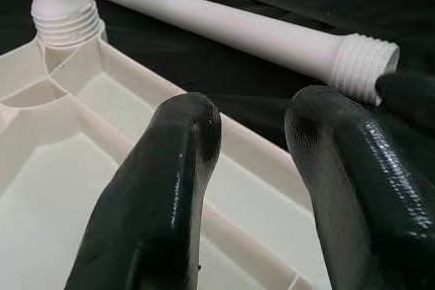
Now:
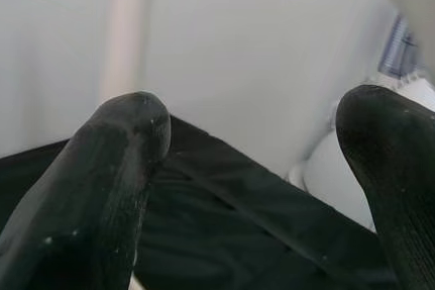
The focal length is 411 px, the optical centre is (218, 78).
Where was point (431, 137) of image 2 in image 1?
on the gripper
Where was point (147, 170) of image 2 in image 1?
on the gripper
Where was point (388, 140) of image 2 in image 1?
on the gripper
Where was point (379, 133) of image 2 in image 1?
on the gripper
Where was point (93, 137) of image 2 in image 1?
on the gripper
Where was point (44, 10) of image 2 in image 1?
out of view
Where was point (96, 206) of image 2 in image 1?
on the gripper
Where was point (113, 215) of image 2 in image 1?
on the gripper
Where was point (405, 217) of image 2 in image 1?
on the gripper
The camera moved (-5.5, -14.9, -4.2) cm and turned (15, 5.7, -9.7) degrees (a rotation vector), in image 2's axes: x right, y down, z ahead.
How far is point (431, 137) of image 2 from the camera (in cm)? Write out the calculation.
Match in image 1: it moves with the camera, so can't triangulate
Depth by eye ≈ 7.0 cm
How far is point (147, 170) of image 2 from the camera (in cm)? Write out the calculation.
Match in image 1: it moves with the camera, so can't triangulate
Depth by eye ≈ 7.8 cm
